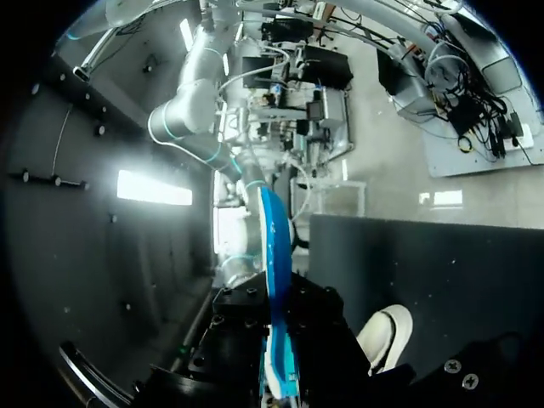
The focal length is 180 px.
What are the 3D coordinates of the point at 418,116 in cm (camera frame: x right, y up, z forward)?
(73.4, 48.2, 61.7)

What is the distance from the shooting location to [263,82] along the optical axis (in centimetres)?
181.4

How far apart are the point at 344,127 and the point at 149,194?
2.381m

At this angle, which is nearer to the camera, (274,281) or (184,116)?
(274,281)

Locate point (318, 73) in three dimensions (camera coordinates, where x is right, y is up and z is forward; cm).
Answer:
(44.6, 145.6, 149.2)

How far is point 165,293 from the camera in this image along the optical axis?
2.867m

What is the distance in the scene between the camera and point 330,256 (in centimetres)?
57.5

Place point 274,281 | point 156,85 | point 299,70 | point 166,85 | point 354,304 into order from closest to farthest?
point 274,281 → point 354,304 → point 299,70 → point 156,85 → point 166,85

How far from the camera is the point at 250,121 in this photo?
1990 mm

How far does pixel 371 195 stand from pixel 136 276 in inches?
135.64

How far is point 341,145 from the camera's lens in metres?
1.771

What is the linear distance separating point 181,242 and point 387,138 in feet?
14.541

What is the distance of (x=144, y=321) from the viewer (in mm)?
1986

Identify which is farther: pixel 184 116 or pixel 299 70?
pixel 299 70

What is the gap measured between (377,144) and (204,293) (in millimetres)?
5066

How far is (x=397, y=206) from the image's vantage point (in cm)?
107.3

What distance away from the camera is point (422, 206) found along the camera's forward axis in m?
0.825

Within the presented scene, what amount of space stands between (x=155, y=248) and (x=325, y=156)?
3352mm

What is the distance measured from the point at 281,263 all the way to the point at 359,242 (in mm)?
375

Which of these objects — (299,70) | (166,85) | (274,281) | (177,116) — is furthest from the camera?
(166,85)

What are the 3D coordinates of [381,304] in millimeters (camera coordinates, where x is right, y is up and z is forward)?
(212, -194, 282)

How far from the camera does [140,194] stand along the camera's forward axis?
163.0 centimetres

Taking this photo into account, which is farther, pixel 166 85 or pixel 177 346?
pixel 166 85
